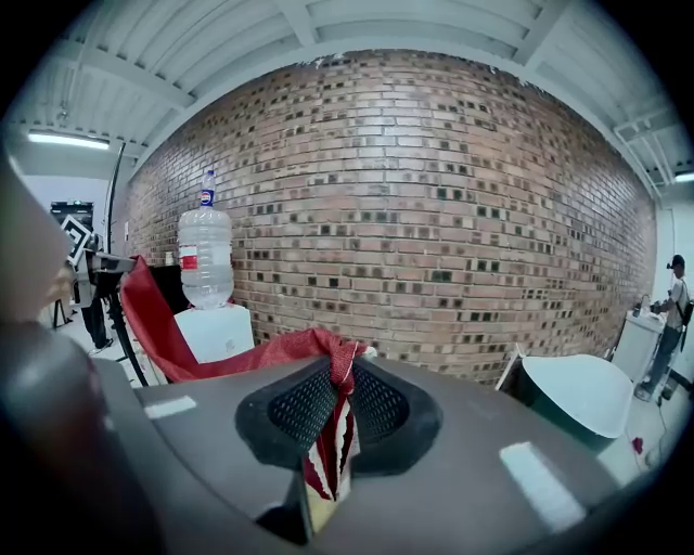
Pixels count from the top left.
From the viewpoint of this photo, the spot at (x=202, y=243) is 545 mm away.
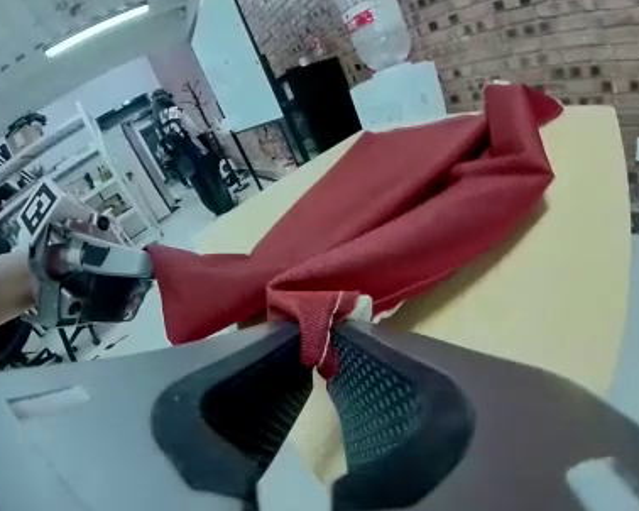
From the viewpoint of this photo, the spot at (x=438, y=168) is 253 mm away.
